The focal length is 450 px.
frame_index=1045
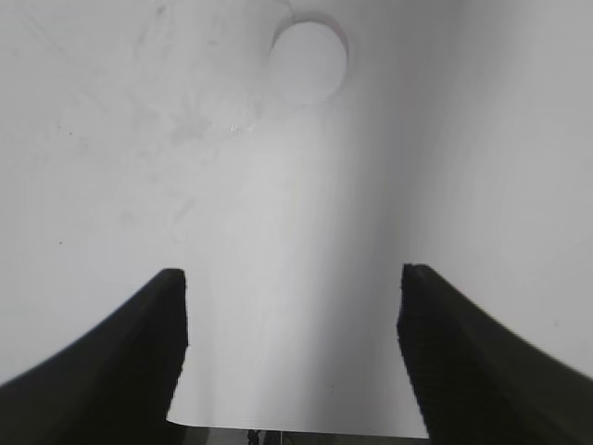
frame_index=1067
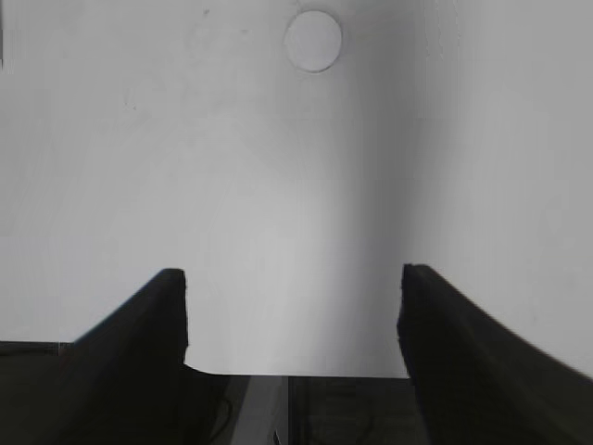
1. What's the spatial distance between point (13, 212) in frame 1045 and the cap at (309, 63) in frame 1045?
0.197 m.
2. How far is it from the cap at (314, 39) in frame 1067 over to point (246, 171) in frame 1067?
0.105 m.
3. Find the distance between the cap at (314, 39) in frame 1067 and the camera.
0.316 m.
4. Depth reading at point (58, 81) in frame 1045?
0.242 m.
